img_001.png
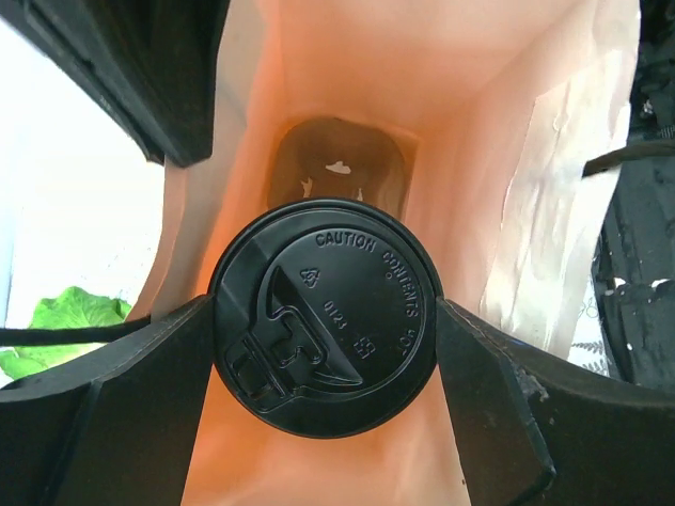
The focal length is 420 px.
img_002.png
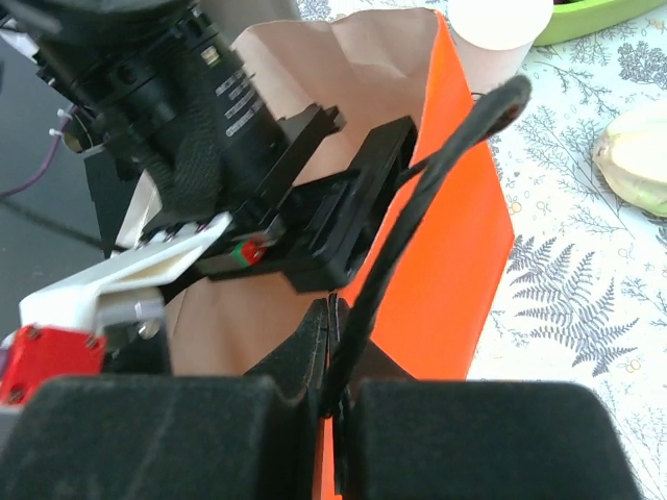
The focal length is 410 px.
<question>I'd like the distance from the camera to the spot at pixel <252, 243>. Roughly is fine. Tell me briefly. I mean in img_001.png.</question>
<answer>Somewhere near 14cm.</answer>
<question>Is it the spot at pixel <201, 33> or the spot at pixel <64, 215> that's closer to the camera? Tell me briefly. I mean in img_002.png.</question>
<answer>It looks like the spot at pixel <201, 33> is nearer.</answer>
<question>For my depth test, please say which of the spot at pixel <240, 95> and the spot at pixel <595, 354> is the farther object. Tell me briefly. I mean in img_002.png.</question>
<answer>The spot at pixel <595, 354> is the more distant one.</answer>
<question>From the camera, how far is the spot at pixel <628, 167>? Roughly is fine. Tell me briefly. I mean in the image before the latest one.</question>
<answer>I'd estimate 34cm.</answer>
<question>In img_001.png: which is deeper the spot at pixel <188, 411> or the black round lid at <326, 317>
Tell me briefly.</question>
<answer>Farther: the black round lid at <326, 317></answer>
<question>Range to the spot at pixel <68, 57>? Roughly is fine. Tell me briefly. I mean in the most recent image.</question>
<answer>Around 13cm.</answer>
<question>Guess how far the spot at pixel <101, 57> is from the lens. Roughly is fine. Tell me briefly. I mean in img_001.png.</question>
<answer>8cm or so.</answer>
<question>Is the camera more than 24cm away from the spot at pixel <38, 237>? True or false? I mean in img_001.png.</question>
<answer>true</answer>
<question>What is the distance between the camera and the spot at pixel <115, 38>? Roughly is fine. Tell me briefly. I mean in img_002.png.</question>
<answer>12cm or so.</answer>
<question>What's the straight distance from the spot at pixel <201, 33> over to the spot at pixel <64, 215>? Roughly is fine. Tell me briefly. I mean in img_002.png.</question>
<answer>It's about 48cm.</answer>
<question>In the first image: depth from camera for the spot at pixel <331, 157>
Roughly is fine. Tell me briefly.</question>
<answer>About 30cm.</answer>
